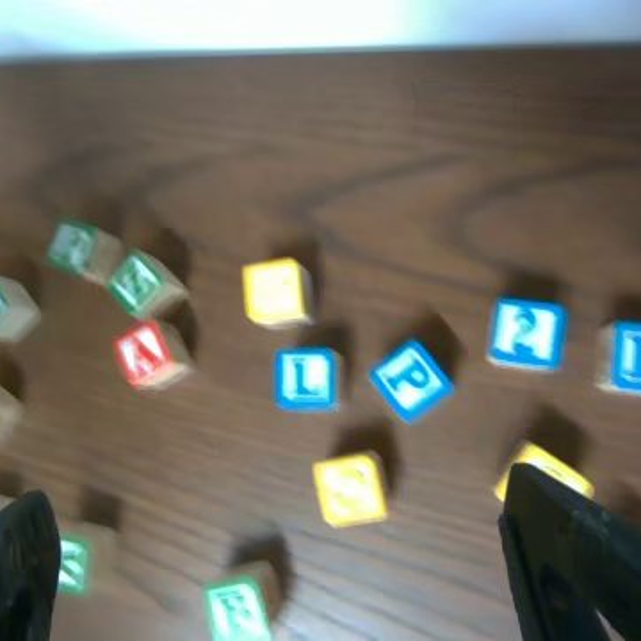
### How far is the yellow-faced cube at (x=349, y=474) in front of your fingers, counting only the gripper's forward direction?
approx. 158 mm

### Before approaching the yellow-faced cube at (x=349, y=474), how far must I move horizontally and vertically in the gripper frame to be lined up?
right 42 mm; down 119 mm

